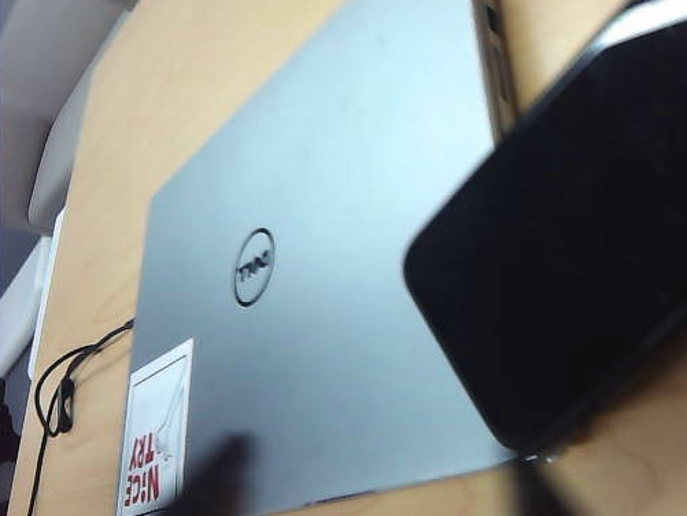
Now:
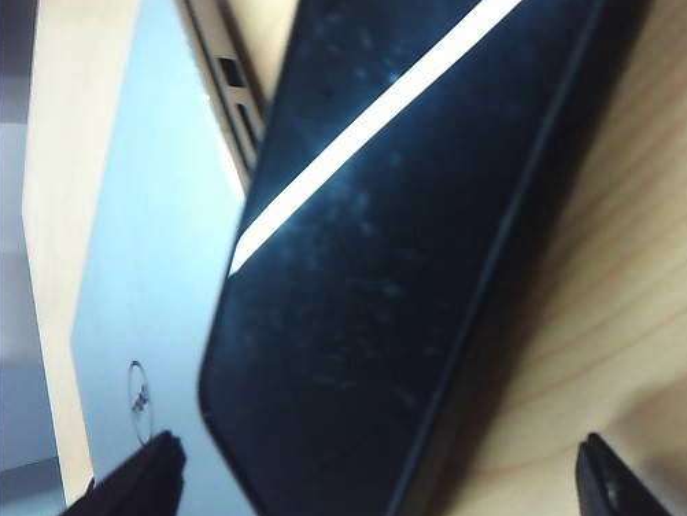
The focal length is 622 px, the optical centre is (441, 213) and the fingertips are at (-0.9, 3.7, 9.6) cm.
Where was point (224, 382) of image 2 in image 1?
[438, 251]
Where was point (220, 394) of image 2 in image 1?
[428, 260]
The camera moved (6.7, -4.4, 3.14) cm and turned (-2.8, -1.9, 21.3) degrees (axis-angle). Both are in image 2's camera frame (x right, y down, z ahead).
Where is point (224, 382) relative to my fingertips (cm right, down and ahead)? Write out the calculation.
Same point in image 1: (438, 251)
Lens distortion: small
With the camera's turn undone = (438, 251) rotated by (2.8, 1.9, -21.3) degrees = (467, 216)
Parallax in x = 467 − 224 = 243 px
Pixels from centre = 467 − 441 = 26 px
Depth = (focal length × move right − pixels from centre × move ahead) ÷ parallax = (622 × 6.7 − 26 × 3.14) ÷ 243 = (4167.4 − 81.64) ÷ 243 = 4085.76 ÷ 243 = 16.8 cm
Right of the camera = (x − centre x) × depth ÷ focal length = (224 − 441) × 16.8 ÷ 622 = -5.9 cm
Down from the camera = (y − centre y) × depth ÷ focal length = (382 − 213) × 16.8 ÷ 622 = 4.6 cm
From the fingertips = (right, down, depth) − fingertips = (-5.9, 4.6, 16.8) − (-0.9, 3.7, 9.6) = (-5.0, 0.9, 7.2) cm
Would the fingertips close on that exact spot? no
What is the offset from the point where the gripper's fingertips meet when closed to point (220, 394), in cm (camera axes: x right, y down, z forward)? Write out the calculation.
Same point in image 1: (428, 260)
Lens distortion: small
With the camera's turn undone = (428, 260) rotated by (2.8, 1.9, -21.3) degrees = (461, 228)
Parallax in x = 461 − 220 = 241 px
Pixels from centre = 461 − 441 = 20 px
Depth = (focal length × move right − pixels from centre × move ahead) ÷ parallax = (622 × 6.7 − 20 × 3.14) ÷ 241 = (4167.4 − 62.8) ÷ 241 = 4104.6 ÷ 241 = 17.0 cm
Right of the camera = (x − centre x) × depth ÷ focal length = (220 − 441) × 17.0 ÷ 622 = -6.0 cm
Down from the camera = (y − centre y) × depth ÷ focal length = (394 − 213) × 17.0 ÷ 622 = 4.9 cm
From the fingertips = (right, down, depth) − fingertips = (-6.0, 4.9, 17.0) − (-0.9, 3.7, 9.6) = (-5.1, 1.2, 7.4) cm
Would the fingertips close on that exact spot? no
